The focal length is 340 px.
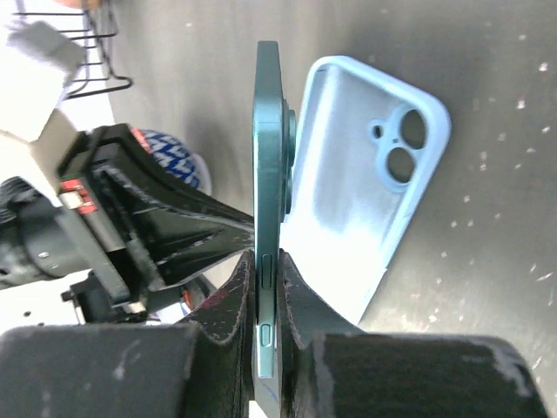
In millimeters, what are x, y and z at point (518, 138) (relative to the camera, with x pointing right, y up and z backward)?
(81, 25, -113)

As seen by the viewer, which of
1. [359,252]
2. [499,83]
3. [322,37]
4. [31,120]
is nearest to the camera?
[499,83]

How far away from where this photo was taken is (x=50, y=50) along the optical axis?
0.141m

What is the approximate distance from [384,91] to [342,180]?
0.173 ft

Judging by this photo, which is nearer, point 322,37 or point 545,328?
point 545,328

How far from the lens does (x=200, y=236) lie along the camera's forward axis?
226mm

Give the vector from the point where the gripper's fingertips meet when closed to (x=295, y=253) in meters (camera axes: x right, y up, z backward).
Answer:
(0.016, -0.010, -0.101)

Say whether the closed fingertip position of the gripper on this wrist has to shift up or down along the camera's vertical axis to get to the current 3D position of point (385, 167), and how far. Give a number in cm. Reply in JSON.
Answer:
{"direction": "up", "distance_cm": 4.1}

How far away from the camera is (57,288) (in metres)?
0.423

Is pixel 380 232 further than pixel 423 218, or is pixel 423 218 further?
pixel 380 232

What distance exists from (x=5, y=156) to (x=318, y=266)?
0.179m

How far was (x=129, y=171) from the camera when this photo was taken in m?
0.183

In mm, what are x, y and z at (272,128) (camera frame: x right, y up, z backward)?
(-1, 20, -82)

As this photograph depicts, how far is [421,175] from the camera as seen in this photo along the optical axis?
0.464ft

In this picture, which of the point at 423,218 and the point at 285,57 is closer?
the point at 423,218

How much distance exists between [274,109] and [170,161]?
22.3cm

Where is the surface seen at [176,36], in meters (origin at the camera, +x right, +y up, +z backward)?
(-0.093, 0.159, -0.307)

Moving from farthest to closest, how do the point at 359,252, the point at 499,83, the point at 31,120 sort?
the point at 359,252 → the point at 31,120 → the point at 499,83

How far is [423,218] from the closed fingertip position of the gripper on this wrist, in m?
0.071

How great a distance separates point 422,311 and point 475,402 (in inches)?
6.00

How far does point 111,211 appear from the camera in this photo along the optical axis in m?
0.180

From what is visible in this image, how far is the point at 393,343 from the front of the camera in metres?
0.033

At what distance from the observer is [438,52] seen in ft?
0.414

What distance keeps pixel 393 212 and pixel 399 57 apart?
6.8 centimetres

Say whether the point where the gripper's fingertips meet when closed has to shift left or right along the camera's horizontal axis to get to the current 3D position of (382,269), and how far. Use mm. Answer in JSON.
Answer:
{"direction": "right", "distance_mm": 60}

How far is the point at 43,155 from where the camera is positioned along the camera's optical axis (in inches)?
6.16

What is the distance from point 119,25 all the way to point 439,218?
0.464 meters
